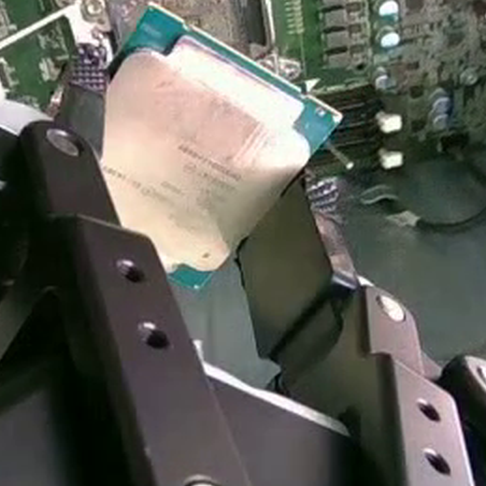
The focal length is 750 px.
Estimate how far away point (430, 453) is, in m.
0.086
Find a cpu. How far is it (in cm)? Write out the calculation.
Location: (197, 154)
Opposite edges: (105, 101), (271, 202)
Apparent size = sqrt((271 - 105)^2 + (202 - 101)^2) = 194 px
True size: about 3.8 cm
Distance from the camera = focal length * true size / apparent size = 750 * 3.8 / 194 = 14.7 cm
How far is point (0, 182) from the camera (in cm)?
10.6
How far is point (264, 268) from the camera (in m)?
0.147
